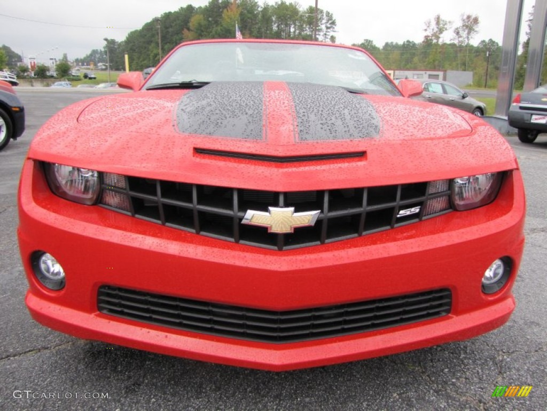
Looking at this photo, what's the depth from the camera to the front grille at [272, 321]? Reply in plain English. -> The camera is 6.8 feet from the front grille at [272, 321].
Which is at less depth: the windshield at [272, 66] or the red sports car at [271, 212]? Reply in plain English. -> The red sports car is the nearer one.
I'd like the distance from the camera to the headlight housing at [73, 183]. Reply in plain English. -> The headlight housing at [73, 183] sits about 7.1 feet away.
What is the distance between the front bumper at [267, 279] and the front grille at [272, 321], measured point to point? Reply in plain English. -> I'd say 0.7 feet.
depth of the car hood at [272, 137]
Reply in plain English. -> Roughly 6.9 feet from the viewpoint.
